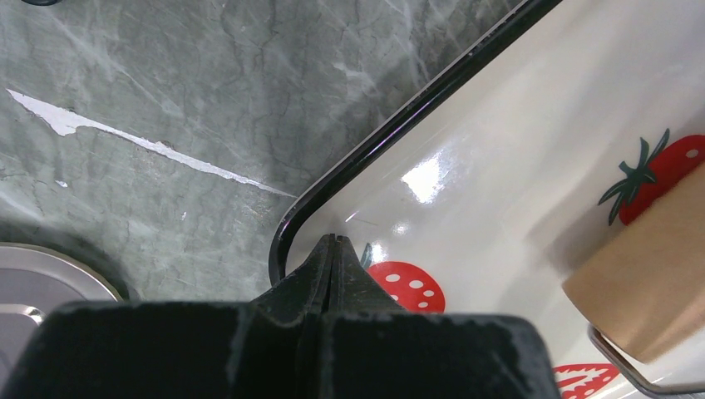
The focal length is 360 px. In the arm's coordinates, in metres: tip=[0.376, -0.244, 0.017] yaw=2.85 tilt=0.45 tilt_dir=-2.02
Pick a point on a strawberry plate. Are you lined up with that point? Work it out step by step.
Strawberry plate: at (547, 137)
Going straight down, the gripper lands at: (336, 236)
Offset right in the image ~ 0.082 m
Offset up in the image ~ 0.043 m
Image right, in the arm's axes = (cos(yaw), sin(yaw)) = (cos(2.85), sin(2.85)) = (-0.958, 0.287)
Image up, in the arm's axes = (-sin(yaw), cos(yaw)) = (-0.287, -0.958)
Move = offset right * image right + offset up * image up = 0.082 * (-0.958, 0.287) + 0.043 * (-0.287, -0.958) = (-0.091, -0.018) m
Goal = tip + move = (0.376, -0.244) + (-0.091, -0.018) = (0.285, -0.262) m
Distance to move = sqrt((-0.091)**2 + (-0.018)**2) = 0.093 m
Lined up (within 0.02 m)? 0.093 >= 0.02, so no
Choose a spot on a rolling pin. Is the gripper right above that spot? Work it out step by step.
Rolling pin: at (635, 290)
Going straight down, the gripper lands at: (336, 236)
Offset right in the image ~ 0.113 m
Offset up in the image ~ -0.008 m
Image right, in the arm's axes = (cos(yaw), sin(yaw)) = (cos(2.85), sin(2.85)) = (-0.958, 0.287)
Image up, in the arm's axes = (-sin(yaw), cos(yaw)) = (-0.287, -0.958)
Move = offset right * image right + offset up * image up = 0.113 * (-0.958, 0.287) + (-0.008) * (-0.287, -0.958) = (-0.106, 0.040) m
Goal = tip + move = (0.376, -0.244) + (-0.106, 0.040) = (0.270, -0.204) m
Distance to move = sqrt((-0.106)**2 + 0.040**2) = 0.113 m
Lined up (within 0.02 m)? 0.113 >= 0.02, so no
